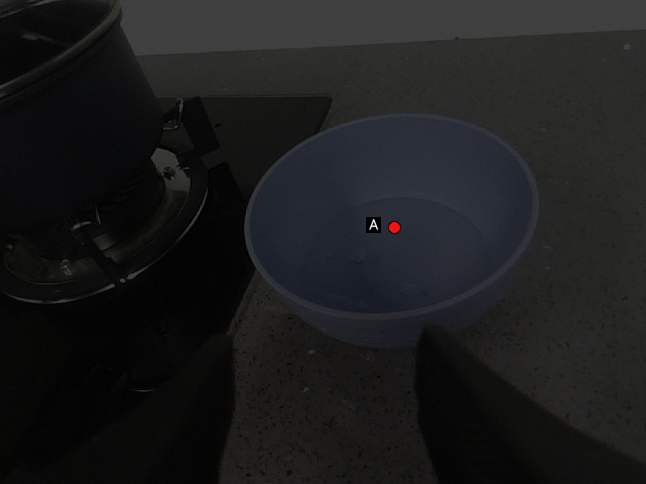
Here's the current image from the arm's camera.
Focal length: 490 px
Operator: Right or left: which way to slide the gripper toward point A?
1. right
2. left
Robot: 1
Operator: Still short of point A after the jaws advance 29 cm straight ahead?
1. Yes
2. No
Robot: 2
